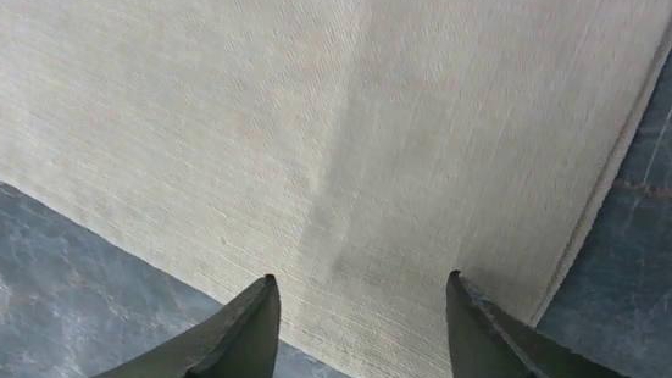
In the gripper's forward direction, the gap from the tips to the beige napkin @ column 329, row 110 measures 5 cm.
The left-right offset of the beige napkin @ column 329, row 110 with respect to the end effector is 1 cm left.
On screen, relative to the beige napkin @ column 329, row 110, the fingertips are lower.
